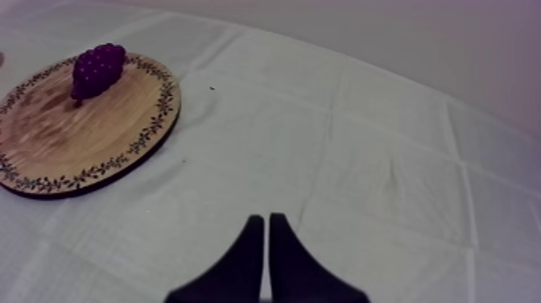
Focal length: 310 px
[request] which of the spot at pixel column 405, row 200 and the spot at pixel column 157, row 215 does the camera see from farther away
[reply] The spot at pixel column 405, row 200.
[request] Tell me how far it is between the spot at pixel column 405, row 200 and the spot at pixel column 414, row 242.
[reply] 2.3 inches.
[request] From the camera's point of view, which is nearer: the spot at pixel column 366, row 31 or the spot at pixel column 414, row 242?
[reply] The spot at pixel column 414, row 242.
